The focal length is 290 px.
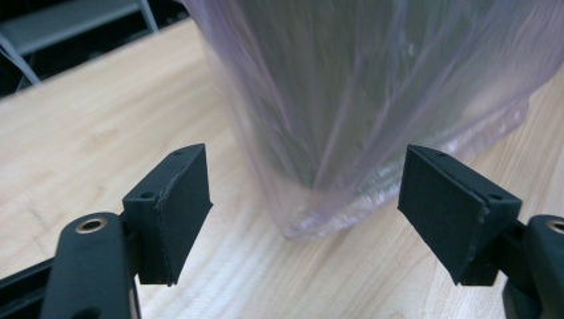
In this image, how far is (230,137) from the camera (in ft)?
0.882

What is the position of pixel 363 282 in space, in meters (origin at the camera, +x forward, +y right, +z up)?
(0.170, 0.048, -0.073)

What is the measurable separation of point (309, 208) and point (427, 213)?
0.394 feet

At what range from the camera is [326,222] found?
7.82 inches

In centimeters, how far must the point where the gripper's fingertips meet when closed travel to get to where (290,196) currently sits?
10.2

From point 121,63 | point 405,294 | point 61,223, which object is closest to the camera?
point 405,294

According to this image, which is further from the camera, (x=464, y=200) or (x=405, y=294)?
(x=405, y=294)

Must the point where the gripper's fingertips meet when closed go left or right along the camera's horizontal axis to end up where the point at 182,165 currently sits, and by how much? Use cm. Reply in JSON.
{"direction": "left", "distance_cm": 4.0}

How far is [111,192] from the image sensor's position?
234mm

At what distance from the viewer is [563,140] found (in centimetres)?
23.7

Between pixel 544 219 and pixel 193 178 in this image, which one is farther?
pixel 193 178

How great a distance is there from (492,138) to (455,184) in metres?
0.210

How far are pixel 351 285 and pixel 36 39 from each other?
1.922 meters

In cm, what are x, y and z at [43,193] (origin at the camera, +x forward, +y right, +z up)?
(23.9, -20.0, -2.8)

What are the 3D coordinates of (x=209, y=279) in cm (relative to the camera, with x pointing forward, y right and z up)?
(17.8, -4.5, -7.4)

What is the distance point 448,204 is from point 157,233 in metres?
0.079

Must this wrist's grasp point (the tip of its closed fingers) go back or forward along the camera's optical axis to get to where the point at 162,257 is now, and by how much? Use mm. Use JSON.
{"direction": "back", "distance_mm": 40}

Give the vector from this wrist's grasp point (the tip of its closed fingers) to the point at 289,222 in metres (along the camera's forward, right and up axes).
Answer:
(0.088, -0.005, -0.036)

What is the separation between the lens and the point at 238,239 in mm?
195

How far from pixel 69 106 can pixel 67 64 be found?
182.1 centimetres

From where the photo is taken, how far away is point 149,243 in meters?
0.072

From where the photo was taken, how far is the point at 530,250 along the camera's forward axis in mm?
62

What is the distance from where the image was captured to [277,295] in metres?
0.169

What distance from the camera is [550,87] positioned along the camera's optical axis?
0.938 feet

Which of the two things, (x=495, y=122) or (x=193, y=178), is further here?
(x=495, y=122)

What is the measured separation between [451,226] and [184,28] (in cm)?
49.8

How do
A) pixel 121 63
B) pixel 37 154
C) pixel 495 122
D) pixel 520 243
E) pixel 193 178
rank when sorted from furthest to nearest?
pixel 121 63 > pixel 37 154 > pixel 495 122 > pixel 193 178 > pixel 520 243
